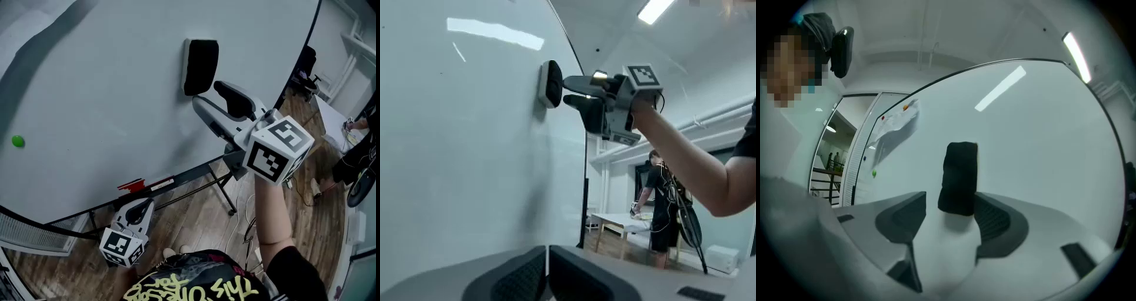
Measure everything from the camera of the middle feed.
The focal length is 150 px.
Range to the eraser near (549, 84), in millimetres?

That's 310 mm.

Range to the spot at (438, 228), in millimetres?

That's 99 mm.

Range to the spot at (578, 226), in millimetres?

That's 569 mm.

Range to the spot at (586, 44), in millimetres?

That's 2389 mm.

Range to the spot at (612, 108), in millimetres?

That's 295 mm.

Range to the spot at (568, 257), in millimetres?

That's 78 mm.

